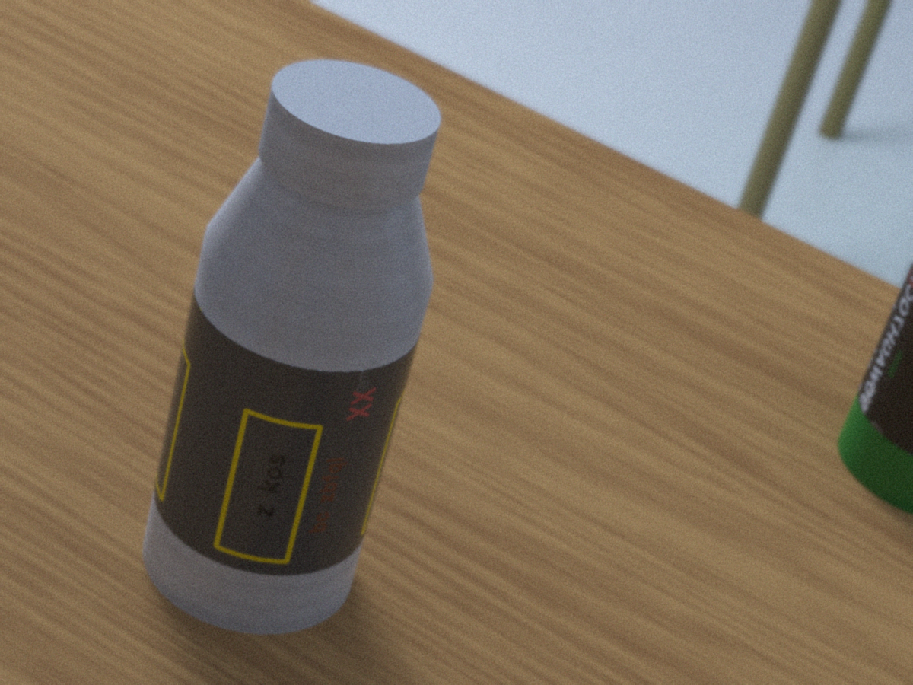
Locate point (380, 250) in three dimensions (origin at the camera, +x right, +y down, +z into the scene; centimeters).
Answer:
(-1.3, -1.6, 34.7)

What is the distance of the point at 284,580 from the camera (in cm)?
37.9

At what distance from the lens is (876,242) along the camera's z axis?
207.7cm

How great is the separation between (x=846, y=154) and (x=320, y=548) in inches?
76.41

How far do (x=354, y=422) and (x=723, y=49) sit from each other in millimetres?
2116

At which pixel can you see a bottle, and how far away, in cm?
[296,355], 35.0 cm

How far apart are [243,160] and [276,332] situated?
201 millimetres

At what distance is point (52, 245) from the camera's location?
1.585ft

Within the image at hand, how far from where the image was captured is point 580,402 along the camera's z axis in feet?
1.578

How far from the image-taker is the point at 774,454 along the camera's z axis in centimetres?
48.2

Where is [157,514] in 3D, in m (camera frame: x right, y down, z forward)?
(-0.058, 0.033, 0.385)

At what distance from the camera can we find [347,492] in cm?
37.3

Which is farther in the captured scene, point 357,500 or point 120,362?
point 120,362

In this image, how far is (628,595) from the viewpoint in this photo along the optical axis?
0.423 metres

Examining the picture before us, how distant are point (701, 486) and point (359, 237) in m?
0.149

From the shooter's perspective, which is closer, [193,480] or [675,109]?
[193,480]

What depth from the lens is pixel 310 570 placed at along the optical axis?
0.380 meters

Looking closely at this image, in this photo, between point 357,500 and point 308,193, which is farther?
point 357,500
